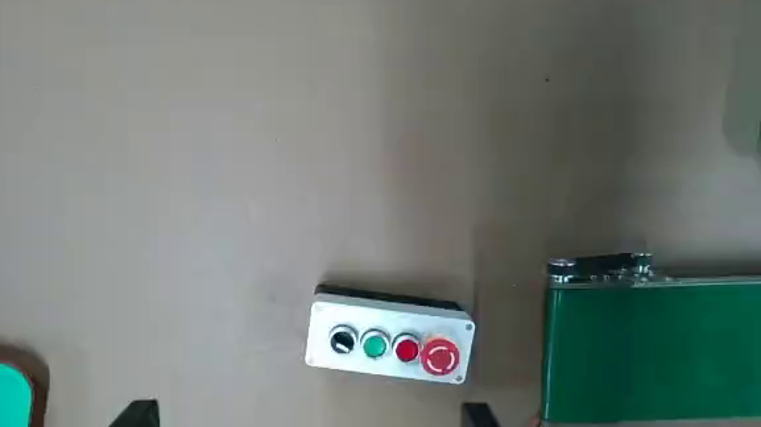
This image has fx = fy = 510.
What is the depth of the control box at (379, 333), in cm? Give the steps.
Physical span: about 16.8 cm
Opposite edges: (310, 324), (471, 345)
Apparent span = sqrt((471 - 310)^2 + (345 - 324)^2) = 162 px
Distance = focal length * physical span / apparent span = 510 * 16.8 / 162 = 52.9 cm
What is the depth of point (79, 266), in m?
0.583
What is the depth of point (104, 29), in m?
0.535
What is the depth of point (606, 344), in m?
0.534
